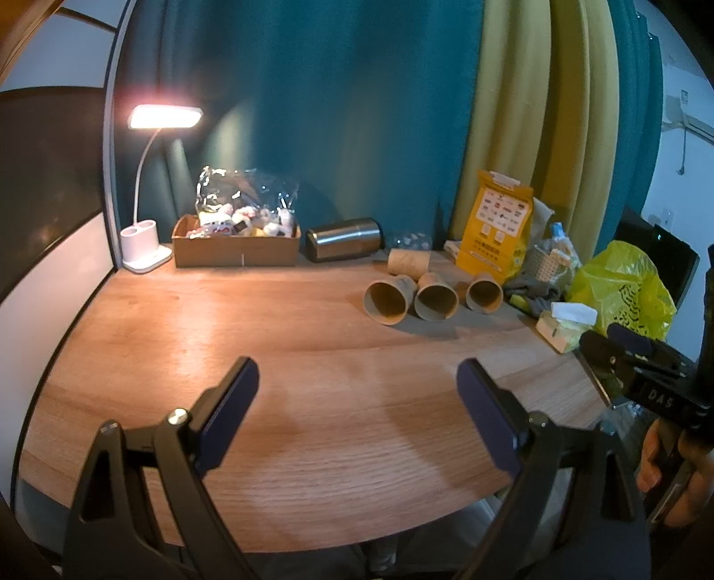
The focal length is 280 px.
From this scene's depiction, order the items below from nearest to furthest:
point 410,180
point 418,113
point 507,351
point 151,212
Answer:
point 507,351 < point 151,212 < point 418,113 < point 410,180

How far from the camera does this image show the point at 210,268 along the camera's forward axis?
481mm

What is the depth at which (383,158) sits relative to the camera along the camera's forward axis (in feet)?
1.906

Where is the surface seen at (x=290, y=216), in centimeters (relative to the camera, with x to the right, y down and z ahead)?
(-13.7, -15.5, 56.0)

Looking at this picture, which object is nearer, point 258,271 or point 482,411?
point 482,411

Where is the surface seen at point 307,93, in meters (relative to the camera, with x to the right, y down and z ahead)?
(-0.096, -0.399, 0.448)

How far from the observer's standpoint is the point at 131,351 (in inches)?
10.71

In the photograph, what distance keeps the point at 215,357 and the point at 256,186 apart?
0.361m

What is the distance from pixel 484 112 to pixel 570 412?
706 millimetres

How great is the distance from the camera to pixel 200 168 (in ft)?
1.511

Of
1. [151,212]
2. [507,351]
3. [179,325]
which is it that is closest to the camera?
[179,325]

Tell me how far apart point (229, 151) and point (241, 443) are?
519mm

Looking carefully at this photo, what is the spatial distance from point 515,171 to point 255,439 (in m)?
0.858

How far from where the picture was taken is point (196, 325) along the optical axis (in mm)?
349

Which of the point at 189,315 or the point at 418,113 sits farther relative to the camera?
the point at 418,113

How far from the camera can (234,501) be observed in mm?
168

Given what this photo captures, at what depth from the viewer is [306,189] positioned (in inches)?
22.97

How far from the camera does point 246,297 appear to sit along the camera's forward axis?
1.406 ft

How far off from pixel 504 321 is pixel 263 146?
607 millimetres

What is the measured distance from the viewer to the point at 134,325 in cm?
31.1

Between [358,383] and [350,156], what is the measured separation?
47.7cm

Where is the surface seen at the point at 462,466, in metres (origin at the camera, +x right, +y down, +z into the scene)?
(0.115, 0.191, 0.233)

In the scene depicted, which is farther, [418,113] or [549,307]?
[418,113]
